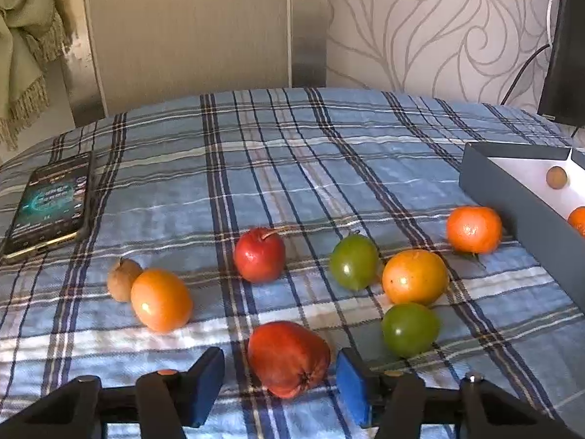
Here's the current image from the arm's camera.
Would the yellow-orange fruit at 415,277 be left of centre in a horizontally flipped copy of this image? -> yes
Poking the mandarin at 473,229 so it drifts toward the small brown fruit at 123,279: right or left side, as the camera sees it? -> right
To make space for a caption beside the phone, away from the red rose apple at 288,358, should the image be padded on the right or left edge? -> left
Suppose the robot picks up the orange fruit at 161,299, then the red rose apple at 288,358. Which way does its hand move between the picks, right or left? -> right
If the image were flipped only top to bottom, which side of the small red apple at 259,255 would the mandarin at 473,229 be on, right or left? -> right
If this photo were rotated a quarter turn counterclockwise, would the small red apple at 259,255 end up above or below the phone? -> above
